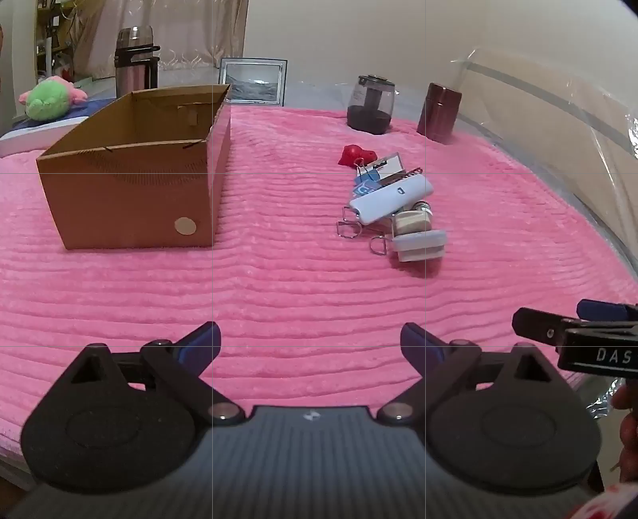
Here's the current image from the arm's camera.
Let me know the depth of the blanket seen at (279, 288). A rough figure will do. 0.29 m
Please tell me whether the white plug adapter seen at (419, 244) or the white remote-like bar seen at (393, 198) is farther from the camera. the white remote-like bar
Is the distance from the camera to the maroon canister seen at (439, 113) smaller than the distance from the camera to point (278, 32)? yes
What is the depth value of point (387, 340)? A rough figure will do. 0.26 m
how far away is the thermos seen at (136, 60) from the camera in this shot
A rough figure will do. 0.54 m
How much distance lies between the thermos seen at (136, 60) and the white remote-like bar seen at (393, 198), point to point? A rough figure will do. 0.71 m
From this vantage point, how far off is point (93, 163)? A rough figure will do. 0.23 m
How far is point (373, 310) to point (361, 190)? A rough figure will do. 0.20 m
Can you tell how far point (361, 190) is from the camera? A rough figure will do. 0.42 m
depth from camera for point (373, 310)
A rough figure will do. 0.29 m
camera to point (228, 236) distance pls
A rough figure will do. 0.35 m
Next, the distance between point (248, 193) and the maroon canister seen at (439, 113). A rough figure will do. 0.68 m
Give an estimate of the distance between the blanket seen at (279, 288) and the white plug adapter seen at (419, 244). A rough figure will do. 0.16 m
